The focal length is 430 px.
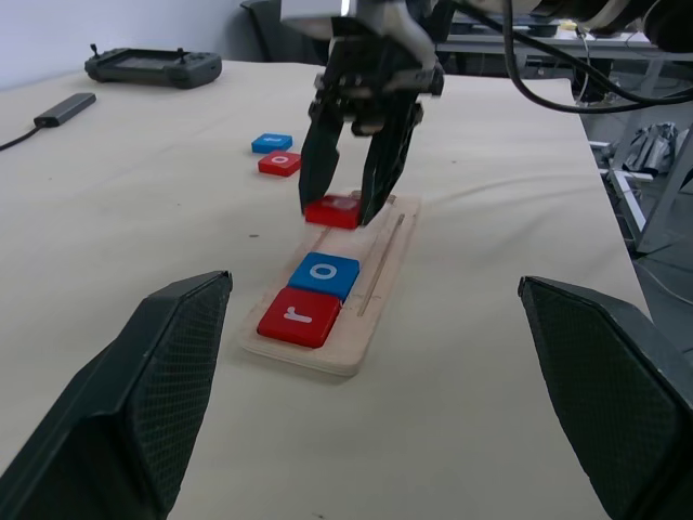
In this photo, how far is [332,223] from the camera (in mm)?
261

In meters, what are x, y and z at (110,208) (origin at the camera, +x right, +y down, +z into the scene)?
(-0.179, -0.041, 0.319)

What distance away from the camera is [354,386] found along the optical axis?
0.189 meters

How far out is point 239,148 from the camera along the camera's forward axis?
0.422 metres

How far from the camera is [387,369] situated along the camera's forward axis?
0.195m

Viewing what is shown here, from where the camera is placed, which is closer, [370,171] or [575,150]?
[370,171]

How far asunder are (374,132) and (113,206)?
21.0cm

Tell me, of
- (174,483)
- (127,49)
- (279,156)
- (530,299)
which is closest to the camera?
(174,483)

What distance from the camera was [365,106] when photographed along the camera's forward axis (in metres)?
0.240

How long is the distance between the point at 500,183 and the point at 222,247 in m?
0.230

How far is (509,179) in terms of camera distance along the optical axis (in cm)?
36.0

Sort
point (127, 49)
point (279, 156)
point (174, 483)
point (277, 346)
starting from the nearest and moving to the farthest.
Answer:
point (174, 483)
point (277, 346)
point (279, 156)
point (127, 49)

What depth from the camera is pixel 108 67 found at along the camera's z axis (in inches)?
24.86

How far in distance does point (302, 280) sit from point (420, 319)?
6.6cm

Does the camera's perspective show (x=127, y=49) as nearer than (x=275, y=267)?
No

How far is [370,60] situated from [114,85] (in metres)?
0.621

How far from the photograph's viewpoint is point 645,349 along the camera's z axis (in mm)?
64

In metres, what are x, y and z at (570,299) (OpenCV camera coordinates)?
(0.043, 0.007, 0.082)

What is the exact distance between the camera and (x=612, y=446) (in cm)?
6.8

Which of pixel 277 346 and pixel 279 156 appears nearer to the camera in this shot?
pixel 277 346

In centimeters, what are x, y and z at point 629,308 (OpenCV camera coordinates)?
(5.0, 0.8, 7.4)

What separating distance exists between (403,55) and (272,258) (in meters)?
0.135
